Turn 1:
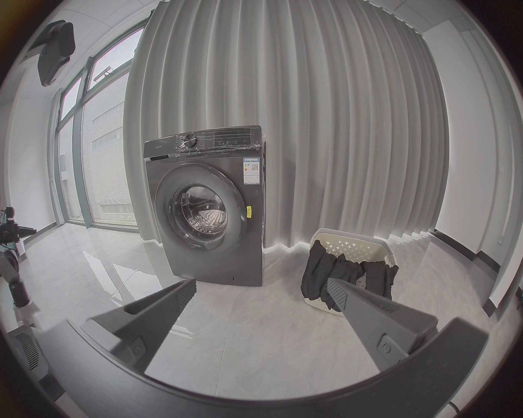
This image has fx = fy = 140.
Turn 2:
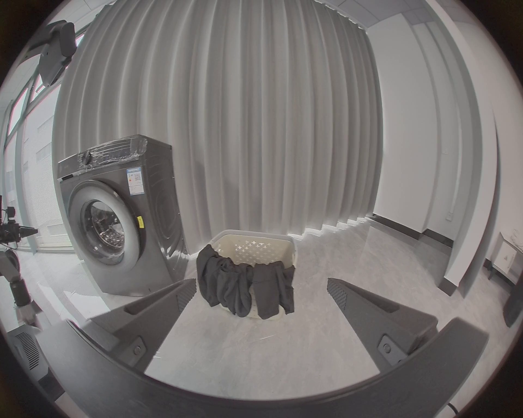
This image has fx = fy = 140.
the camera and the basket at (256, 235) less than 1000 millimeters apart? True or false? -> true
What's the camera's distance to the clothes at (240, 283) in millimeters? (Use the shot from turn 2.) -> 451
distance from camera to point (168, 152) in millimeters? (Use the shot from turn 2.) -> 739
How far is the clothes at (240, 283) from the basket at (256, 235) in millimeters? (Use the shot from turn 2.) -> 290
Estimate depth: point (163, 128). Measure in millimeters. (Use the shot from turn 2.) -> 776
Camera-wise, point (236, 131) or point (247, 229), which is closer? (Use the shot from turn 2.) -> point (236, 131)
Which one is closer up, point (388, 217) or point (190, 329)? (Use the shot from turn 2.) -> point (190, 329)
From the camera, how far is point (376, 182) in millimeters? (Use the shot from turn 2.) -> 1514
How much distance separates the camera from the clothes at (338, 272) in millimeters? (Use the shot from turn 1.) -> 447
